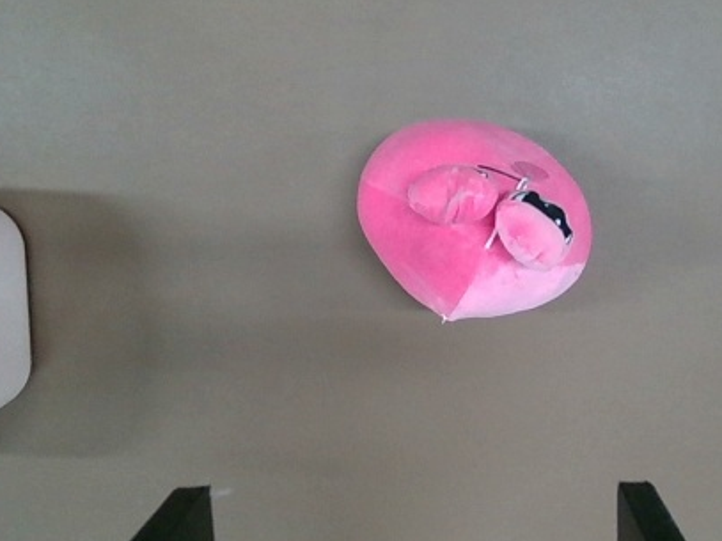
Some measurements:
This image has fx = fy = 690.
The separation between the fingertips and the pink toy seen at 476,219 measures 31.8 centimeters.
